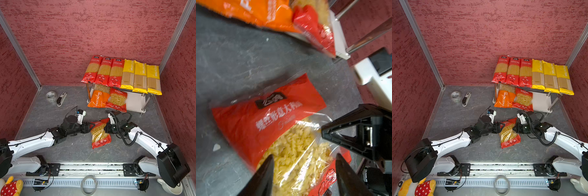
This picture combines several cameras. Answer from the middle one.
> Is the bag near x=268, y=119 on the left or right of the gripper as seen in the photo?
left
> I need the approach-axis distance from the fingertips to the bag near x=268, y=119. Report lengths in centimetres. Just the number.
6.8
